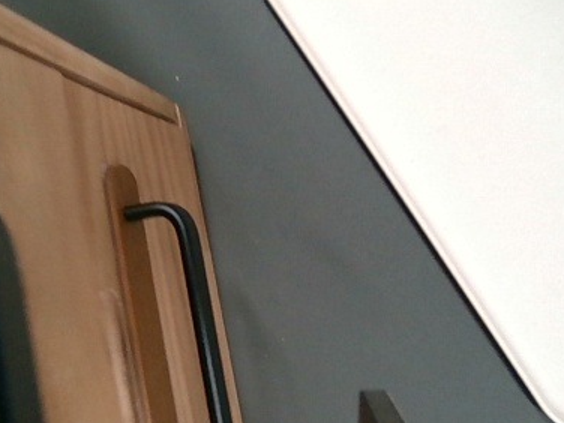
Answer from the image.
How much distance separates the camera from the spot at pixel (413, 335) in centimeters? Around 37.8 centimeters.
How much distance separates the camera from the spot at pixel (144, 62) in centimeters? Around 41.1 centimeters.
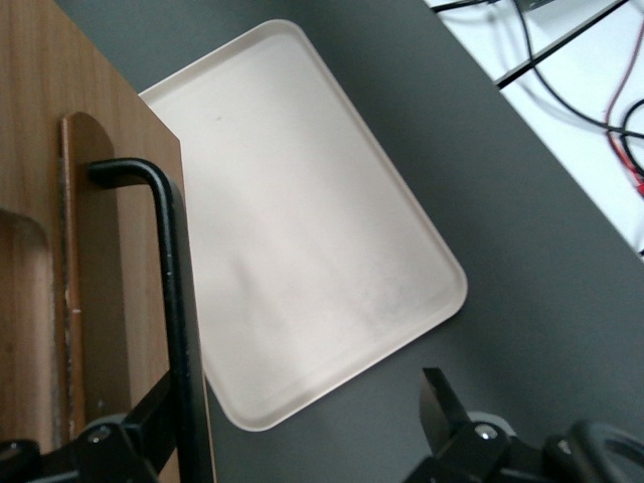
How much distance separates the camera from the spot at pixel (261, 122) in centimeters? Around 43.4 centimeters.
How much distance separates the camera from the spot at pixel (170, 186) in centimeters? Around 14.6 centimeters.
